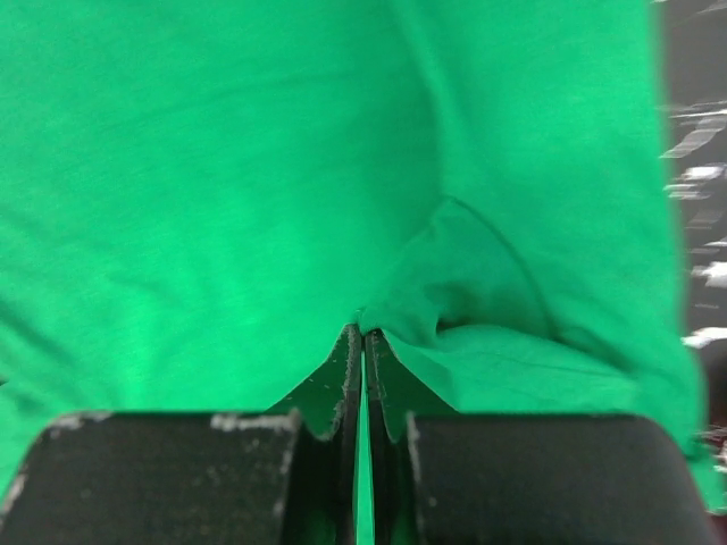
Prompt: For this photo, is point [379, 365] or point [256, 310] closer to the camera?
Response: point [379, 365]

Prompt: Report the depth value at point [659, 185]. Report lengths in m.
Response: 0.209 metres

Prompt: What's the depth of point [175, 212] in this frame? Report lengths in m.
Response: 0.194 metres

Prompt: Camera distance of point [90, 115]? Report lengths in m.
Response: 0.178 metres

